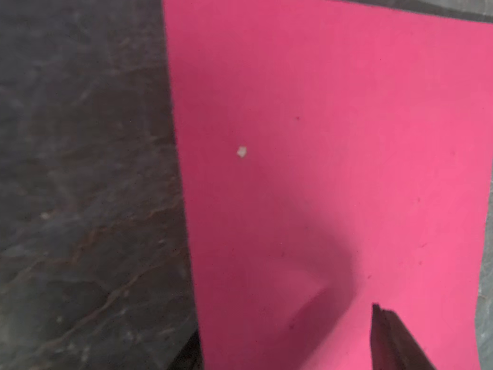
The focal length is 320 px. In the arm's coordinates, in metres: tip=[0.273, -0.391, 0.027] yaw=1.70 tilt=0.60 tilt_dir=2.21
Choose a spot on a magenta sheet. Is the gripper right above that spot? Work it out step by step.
Magenta sheet: at (337, 104)
Where the gripper would land: (279, 315)
Error right in the image ≈ 0.021 m
Error up in the image ≈ 0.064 m
Image right, in the arm's axes = (cos(yaw), sin(yaw)) = (cos(1.70), sin(1.70)) = (-0.129, 0.992)
Image up, in the arm's axes = (-sin(yaw), cos(yaw)) = (-0.992, -0.129)
Move = error right · image right + error up · image up = 0.021 · (-0.129, 0.992) + 0.064 · (-0.992, -0.129) = (-0.066, 0.013) m
Goal = tip + move = (0.273, -0.391) + (-0.066, 0.013) = (0.207, -0.378) m
Distance to move = √((-0.066)² + 0.013²) = 0.067 m
Lined up (within 0.02 m)? 0.067 ≥ 0.02, so no
